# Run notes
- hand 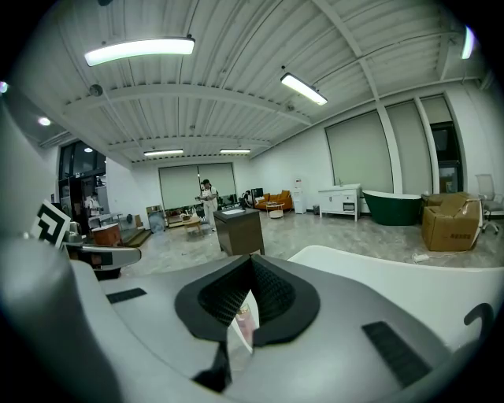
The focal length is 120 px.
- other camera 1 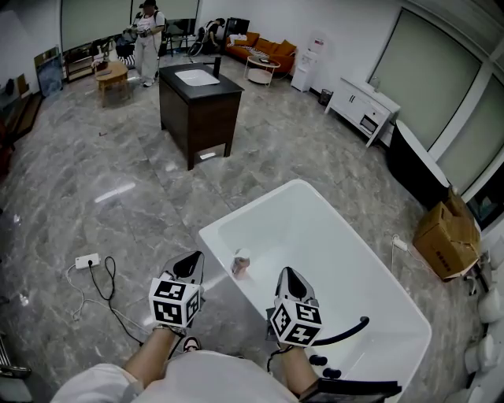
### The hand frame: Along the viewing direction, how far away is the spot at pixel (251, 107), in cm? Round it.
225cm.

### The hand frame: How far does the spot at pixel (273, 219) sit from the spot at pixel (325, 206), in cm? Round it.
155cm.

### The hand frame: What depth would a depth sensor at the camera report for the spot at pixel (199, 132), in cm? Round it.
291cm.

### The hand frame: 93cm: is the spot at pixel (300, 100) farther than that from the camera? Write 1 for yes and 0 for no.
1

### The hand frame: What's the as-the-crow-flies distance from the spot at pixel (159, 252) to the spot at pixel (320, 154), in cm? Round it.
484cm.

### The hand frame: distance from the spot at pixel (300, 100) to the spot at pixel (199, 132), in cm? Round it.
269cm.

